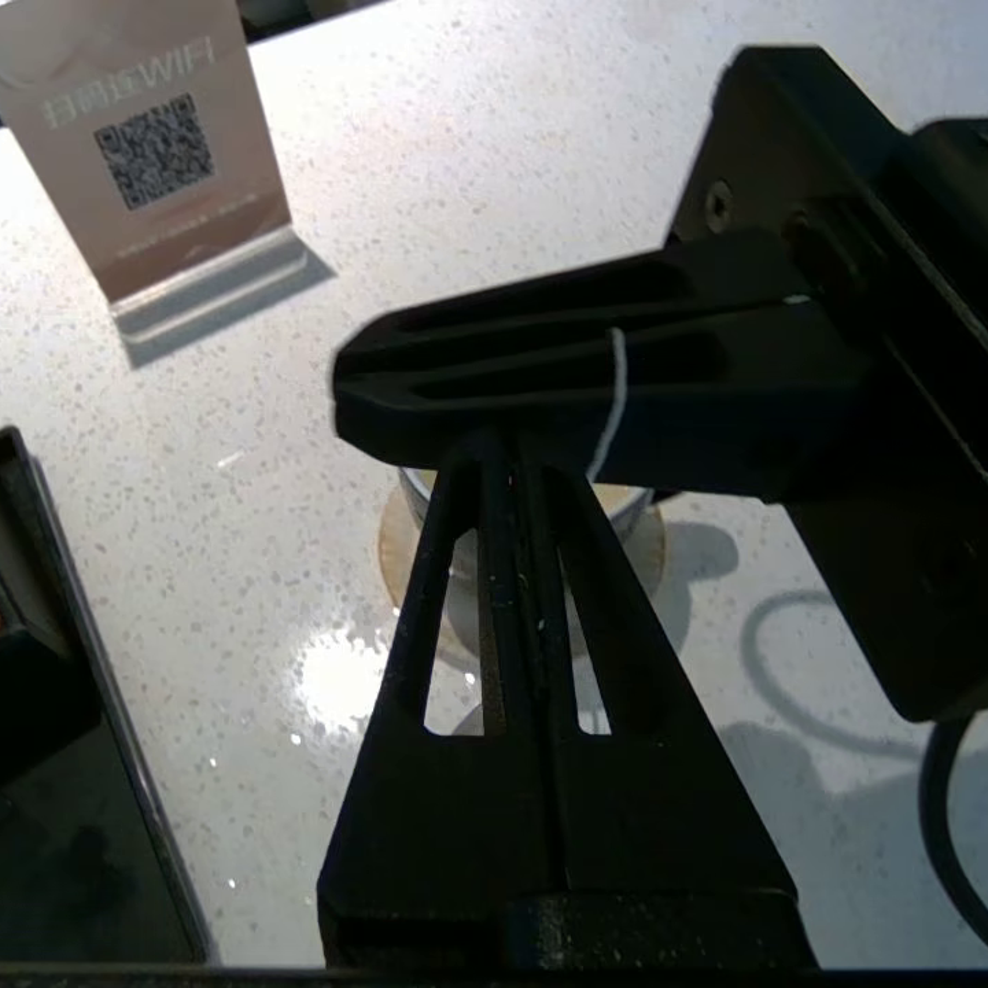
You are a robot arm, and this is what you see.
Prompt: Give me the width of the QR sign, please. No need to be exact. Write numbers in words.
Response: four centimetres

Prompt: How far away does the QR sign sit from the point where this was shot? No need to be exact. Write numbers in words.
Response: thirty-eight centimetres

